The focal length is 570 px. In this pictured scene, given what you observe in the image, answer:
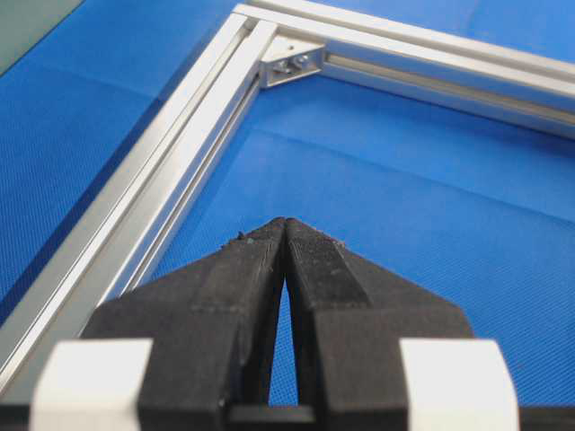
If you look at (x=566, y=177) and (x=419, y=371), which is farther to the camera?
(x=566, y=177)

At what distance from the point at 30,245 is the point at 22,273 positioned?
15 mm

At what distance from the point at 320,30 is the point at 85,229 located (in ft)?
0.588

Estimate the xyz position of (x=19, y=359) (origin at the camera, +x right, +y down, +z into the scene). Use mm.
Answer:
(-96, 55, 211)

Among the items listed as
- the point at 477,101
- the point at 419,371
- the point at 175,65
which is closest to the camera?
the point at 419,371

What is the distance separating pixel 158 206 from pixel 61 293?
55mm

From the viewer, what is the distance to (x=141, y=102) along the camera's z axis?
33.2cm

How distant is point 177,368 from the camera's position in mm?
68

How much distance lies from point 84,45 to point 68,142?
88 mm

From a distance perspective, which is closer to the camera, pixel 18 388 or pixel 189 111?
pixel 18 388

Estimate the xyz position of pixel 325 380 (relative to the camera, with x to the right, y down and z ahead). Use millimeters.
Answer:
(6, 20, 66)

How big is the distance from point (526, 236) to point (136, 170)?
18.9 centimetres

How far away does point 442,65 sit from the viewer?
31.2 centimetres

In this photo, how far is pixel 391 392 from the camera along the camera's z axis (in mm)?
64

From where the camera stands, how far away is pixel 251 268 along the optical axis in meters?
0.101

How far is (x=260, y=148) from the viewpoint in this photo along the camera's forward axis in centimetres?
30.7

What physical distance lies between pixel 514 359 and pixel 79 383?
0.211 meters

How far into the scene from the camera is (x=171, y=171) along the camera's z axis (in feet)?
0.880

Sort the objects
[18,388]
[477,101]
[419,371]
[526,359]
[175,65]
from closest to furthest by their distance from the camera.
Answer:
[419,371] < [18,388] < [526,359] < [477,101] < [175,65]

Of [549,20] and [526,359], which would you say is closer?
[526,359]

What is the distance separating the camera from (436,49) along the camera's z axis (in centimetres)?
32.5

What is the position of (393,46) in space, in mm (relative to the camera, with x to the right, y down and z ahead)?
(66, -93, 322)

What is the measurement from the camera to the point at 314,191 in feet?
0.947
